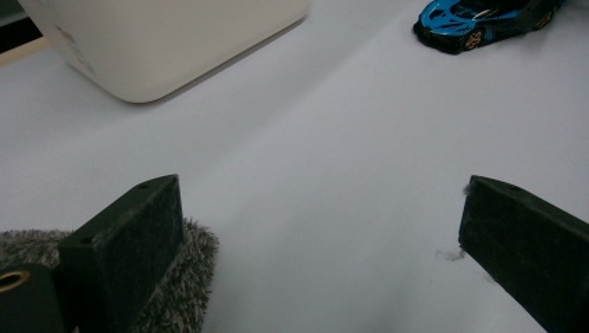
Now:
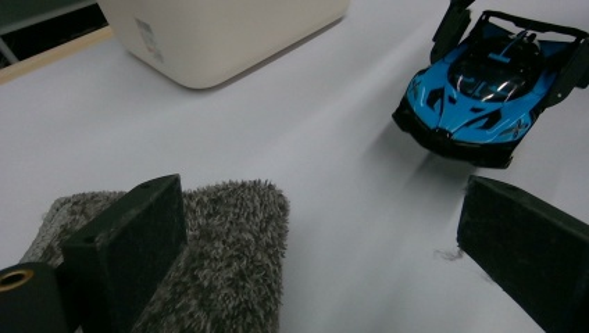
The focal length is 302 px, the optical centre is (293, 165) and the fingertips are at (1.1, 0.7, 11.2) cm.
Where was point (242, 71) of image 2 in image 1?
[191, 81]
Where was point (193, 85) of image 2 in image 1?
[134, 98]
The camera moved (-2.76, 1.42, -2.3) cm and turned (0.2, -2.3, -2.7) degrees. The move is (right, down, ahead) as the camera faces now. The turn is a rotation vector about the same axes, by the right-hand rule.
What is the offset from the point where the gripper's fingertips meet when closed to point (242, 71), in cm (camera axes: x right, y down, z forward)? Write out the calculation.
Same point in image 1: (191, 81)
Lens distortion: small
Corrected for the turn = (191, 81) rotated by (-0.2, 2.3, 2.7) degrees = (208, 79)
Shift in x = 208 - 242 = -34 px
Pixels from centre = 208 - 293 = -85 px
Depth = (focal length · move right - pixels from centre · move ahead) / shift = (302 · (-2.76) - (-85) · (-2.3)) / (-34) = (-833.52 - 195.5) / (-34) = -1029.02 / (-34) = 30.3 cm
Right of the camera = (x - centre x) · depth / focal length = (242 - 293) · 30.3 / 302 = -5.1 cm
Down from the camera = (y - centre y) · depth / focal length = (71 - 165) · 30.3 / 302 = -9.4 cm
Offset = (right, down, depth) - fingertips = (-5.1, -9.4, 30.3) - (1.1, 0.7, 11.2) = (-6.2, -10.1, 19.1) cm
Is that point where the fingertips would close? no
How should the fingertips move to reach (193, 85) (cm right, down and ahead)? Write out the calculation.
Same point in image 1: (134, 98)
Lens distortion: small
Corrected for the turn = (134, 98) rotated by (-0.2, 2.3, 2.7) degrees = (152, 93)
Shift in x = 152 - 193 = -41 px
Pixels from centre = 152 - 293 = -141 px
Depth = (focal length · move right - pixels from centre · move ahead) / shift = (302 · (-2.76) - (-141) · (-2.3)) / (-41) = (-833.52 - 324.3) / (-41) = -1157.82 / (-41) = 28.2 cm
Right of the camera = (x - centre x) · depth / focal length = (193 - 293) · 28.2 / 302 = -9.3 cm
Down from the camera = (y - centre y) · depth / focal length = (85 - 165) · 28.2 / 302 = -7.5 cm
Offset = (right, down, depth) - fingertips = (-9.3, -7.5, 28.2) - (1.1, 0.7, 11.2) = (-10.4, -8.2, 17.0) cm
Is that point where the fingertips would close? no
